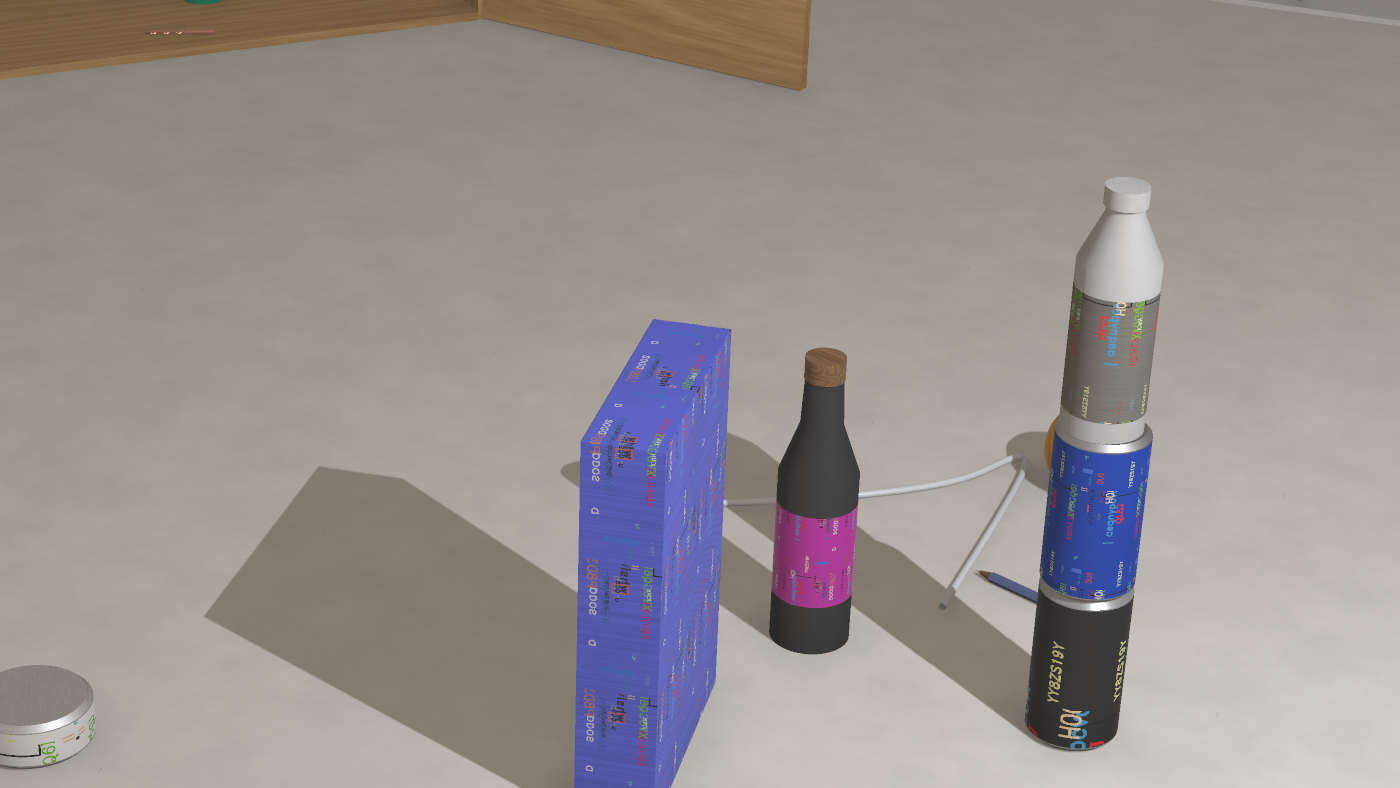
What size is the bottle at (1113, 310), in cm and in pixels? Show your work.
Real size ≈ 18.1 cm
Endpoints: (1098, 443), (1129, 177)
Size in pixels = √((1129 − 1098)² + (443 − 177)²) = 268 px
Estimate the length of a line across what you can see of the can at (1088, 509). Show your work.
Real size ≈ 6.5 cm
Endpoints: (1046, 505), (1142, 515)
Size in pixels = √((1142 − 1046)² + (515 − 505)²) = 97 px
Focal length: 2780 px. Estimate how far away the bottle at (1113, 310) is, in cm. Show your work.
Distance = focal length × real size / size in pixels = 2780 × 18.1 / 268 = 187.8 cm
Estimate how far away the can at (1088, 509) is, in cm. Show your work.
Distance = focal length × real size / size in pixels = 2780 × 6.5 / 97 = 186.3 cm
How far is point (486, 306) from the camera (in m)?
2.59
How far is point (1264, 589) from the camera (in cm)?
217.0
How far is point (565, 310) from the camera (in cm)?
258.6
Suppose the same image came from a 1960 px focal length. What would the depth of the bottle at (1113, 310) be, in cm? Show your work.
Distance = focal length × real size / size in pixels = 1960 × 18.1 / 268 = 132.4 cm
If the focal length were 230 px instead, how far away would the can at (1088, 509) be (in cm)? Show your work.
Distance = focal length × real size / size in pixels = 230 × 6.5 / 97 = 15.4 cm
